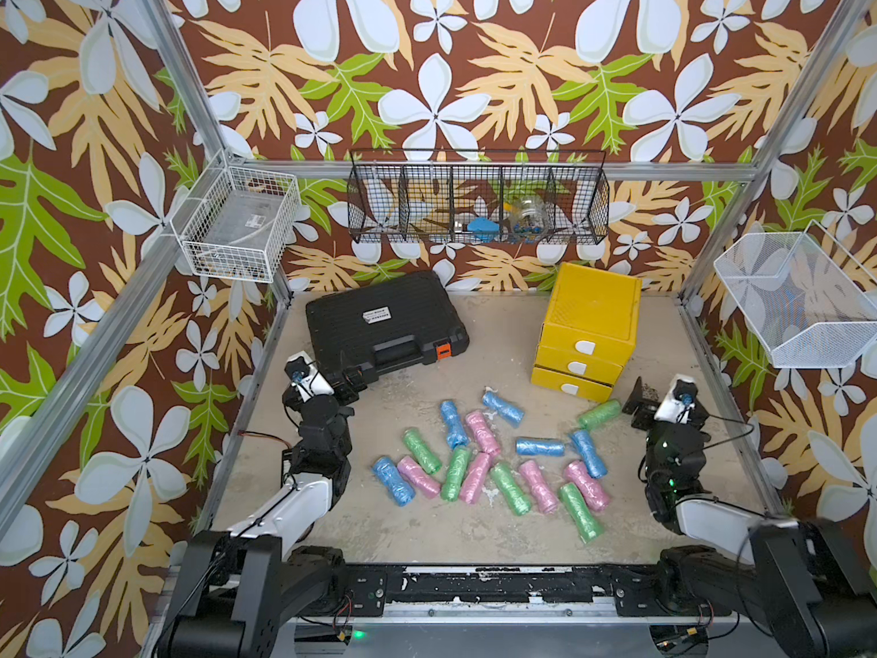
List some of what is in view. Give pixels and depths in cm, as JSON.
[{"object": "white mesh basket", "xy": [807, 301], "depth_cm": 83.0}]
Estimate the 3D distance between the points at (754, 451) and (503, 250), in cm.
78.1
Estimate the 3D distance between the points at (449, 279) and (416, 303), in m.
0.167
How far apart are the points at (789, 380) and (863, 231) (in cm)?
31.5
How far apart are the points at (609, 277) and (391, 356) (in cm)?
54.7
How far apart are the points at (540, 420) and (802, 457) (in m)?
0.523
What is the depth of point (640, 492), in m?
0.877
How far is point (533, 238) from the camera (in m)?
0.955
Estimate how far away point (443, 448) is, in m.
0.930
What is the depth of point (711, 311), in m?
1.170
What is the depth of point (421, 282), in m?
1.183
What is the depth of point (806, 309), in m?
0.834
